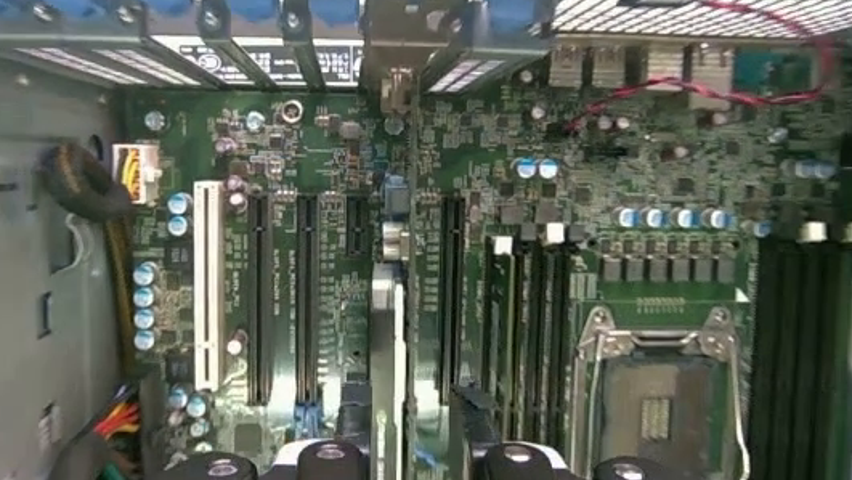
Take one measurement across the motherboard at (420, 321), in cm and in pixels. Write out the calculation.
True size ~ 27.3 cm
Opposite edges: (136, 349), (758, 288)
Size in the image = sqrt((758 - 136)**2 + (349 - 288)**2) = 625 px
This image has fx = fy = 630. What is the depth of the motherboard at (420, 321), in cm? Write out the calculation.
Distance = focal length * true size / size in the image = 630 * 27.3 / 625 = 27.5 cm
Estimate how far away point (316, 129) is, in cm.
26.8
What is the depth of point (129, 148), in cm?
24.1
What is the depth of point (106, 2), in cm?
15.2
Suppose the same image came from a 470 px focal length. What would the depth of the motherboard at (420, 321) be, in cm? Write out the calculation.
Distance = focal length * true size / size in the image = 470 * 27.3 / 625 = 20.5 cm
